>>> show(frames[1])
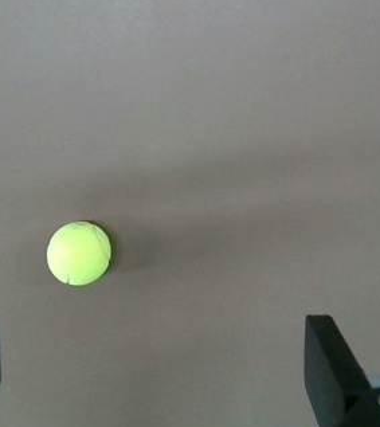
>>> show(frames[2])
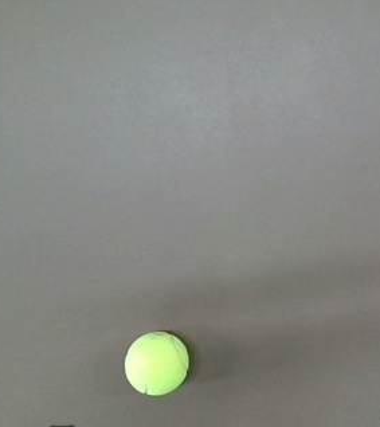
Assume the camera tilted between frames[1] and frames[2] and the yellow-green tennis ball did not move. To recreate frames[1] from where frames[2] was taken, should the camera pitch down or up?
down
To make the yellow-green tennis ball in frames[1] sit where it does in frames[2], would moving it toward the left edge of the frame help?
no
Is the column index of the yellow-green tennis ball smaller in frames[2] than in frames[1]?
no
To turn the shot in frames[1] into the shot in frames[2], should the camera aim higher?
yes
